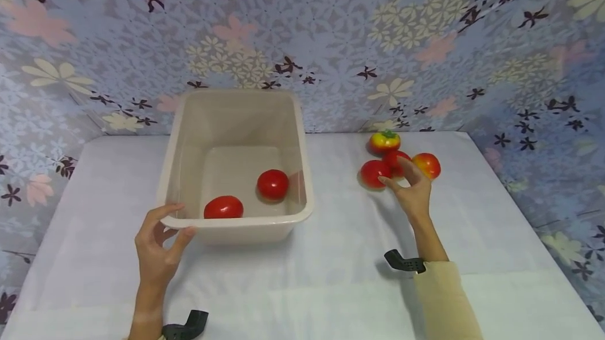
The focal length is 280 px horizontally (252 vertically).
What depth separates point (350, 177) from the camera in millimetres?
671

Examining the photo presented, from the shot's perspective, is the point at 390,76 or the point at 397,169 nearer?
the point at 390,76

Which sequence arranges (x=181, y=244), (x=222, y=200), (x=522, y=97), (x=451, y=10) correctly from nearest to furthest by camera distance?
1. (x=181, y=244)
2. (x=451, y=10)
3. (x=222, y=200)
4. (x=522, y=97)

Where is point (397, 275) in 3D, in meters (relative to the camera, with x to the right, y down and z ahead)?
(0.183, 0.226, 0.540)

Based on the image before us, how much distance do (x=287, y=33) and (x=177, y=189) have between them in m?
0.326

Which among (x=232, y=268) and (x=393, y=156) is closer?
(x=232, y=268)

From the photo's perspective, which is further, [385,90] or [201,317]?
[385,90]

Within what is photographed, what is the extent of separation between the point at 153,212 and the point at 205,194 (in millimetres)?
229

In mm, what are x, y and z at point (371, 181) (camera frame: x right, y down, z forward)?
(160, 29, 645)

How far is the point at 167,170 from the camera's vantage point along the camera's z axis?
16.61 inches

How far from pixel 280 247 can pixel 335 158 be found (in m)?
0.292

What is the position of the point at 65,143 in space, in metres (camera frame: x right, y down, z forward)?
(-0.523, -0.064, 0.595)

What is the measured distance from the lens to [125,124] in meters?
0.626

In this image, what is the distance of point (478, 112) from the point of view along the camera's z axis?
2.395 ft

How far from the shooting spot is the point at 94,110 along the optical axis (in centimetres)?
57.8

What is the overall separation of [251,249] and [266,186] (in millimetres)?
143

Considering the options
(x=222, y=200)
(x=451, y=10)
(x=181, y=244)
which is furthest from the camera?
(x=222, y=200)

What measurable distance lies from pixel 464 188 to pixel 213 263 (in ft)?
2.038

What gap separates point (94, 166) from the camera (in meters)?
0.603

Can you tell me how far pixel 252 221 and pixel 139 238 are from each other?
15.4 centimetres

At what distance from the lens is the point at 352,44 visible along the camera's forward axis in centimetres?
45.2

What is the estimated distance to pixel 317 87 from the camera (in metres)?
0.563

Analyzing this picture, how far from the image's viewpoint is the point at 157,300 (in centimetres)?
37.4
